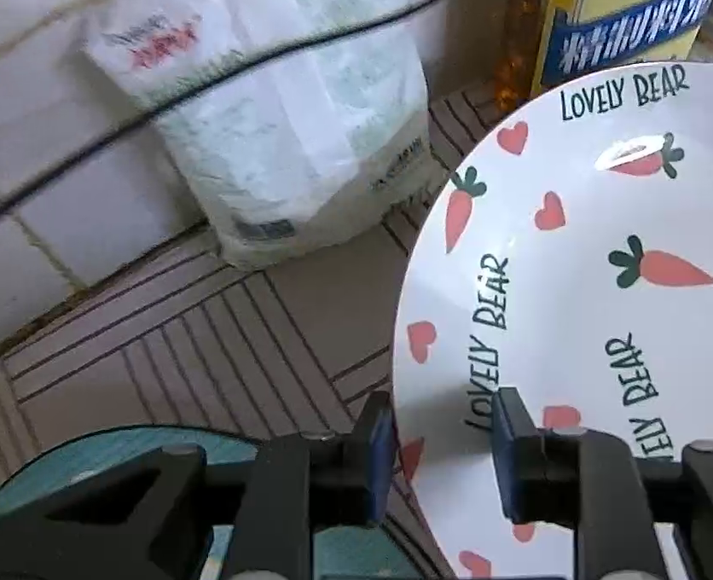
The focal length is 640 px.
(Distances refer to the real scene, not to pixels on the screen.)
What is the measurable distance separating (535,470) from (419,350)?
0.202 ft

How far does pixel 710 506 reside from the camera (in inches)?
2.85

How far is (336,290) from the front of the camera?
0.265 metres

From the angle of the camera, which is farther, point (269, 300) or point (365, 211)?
point (269, 300)

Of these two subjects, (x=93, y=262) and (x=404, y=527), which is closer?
(x=404, y=527)

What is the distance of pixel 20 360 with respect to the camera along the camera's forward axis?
0.860 ft

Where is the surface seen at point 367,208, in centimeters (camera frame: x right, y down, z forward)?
(0.4, -3.1, 24.2)

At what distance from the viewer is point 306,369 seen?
25.3 centimetres

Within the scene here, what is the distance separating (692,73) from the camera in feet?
0.598

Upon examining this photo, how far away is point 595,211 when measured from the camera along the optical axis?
0.189 m

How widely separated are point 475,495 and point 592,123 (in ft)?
0.395

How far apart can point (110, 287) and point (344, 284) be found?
0.108 metres

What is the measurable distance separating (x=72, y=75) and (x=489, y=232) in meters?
0.147

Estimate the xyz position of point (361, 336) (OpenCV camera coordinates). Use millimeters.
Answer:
(2, 18, 256)

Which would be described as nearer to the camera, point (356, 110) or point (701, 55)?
point (356, 110)

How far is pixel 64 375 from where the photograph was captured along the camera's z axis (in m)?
0.259

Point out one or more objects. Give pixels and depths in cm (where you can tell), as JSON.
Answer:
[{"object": "teal plate", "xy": [106, 455]}, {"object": "white salt bag", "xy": [276, 95], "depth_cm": 19.1}, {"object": "black cable", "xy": [6, 205]}]

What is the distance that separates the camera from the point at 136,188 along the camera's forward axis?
254 mm
